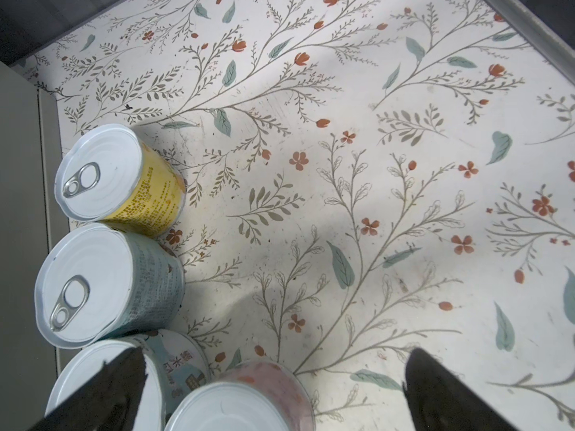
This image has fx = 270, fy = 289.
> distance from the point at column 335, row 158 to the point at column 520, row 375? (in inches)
7.1 in
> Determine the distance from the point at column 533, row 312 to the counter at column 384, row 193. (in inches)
4.5 in
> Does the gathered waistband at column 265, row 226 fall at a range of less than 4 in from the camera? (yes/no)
not in this picture
